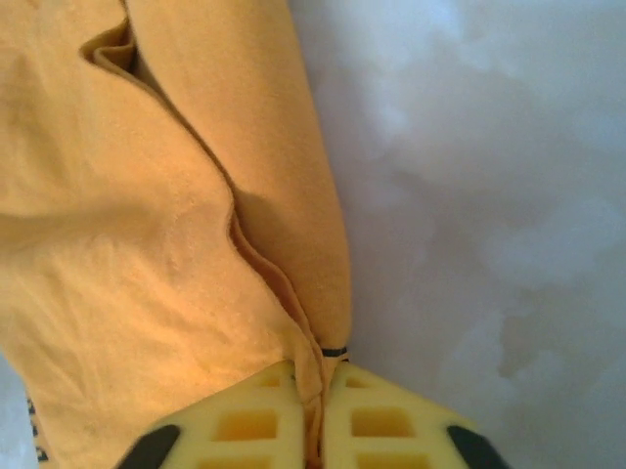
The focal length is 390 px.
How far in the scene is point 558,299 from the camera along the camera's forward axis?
0.078 metres

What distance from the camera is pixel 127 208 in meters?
0.127

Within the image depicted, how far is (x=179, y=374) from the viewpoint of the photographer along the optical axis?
0.381 feet

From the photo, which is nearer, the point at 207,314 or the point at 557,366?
the point at 557,366

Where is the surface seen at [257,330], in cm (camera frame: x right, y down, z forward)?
(-1.4, 2.4, 9.8)

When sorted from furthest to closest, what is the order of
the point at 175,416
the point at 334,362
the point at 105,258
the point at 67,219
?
the point at 67,219
the point at 105,258
the point at 334,362
the point at 175,416

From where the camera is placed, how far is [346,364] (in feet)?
0.293

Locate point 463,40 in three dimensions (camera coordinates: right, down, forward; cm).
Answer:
(3.5, -4.6, 8.8)

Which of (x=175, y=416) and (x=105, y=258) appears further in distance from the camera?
(x=105, y=258)

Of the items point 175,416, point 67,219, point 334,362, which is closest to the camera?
point 175,416

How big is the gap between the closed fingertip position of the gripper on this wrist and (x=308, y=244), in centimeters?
3.4

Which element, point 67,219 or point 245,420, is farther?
point 67,219

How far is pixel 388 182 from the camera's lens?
97mm

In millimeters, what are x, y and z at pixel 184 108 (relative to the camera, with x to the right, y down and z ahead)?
(-36, -37, 108)

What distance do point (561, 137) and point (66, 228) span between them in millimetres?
158

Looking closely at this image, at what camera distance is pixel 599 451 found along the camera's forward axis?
75 millimetres

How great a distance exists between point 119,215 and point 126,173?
0.047ft

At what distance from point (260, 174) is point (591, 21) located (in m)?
0.077

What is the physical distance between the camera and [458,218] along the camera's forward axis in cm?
8.8

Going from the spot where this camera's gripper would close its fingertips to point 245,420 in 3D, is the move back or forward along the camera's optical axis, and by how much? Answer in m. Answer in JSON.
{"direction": "back", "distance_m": 0.022}

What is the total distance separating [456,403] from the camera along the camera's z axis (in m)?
0.088

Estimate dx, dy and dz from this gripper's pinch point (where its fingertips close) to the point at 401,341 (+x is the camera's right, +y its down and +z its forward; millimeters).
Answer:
(21, -10, 1)

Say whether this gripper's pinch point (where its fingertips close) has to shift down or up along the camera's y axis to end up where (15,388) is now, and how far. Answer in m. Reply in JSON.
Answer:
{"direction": "down", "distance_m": 0.038}

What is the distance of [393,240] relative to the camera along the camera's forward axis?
3.77 inches

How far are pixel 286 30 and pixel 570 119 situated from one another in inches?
2.77

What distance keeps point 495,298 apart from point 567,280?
1.4 cm

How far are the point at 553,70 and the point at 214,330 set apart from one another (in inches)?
4.01
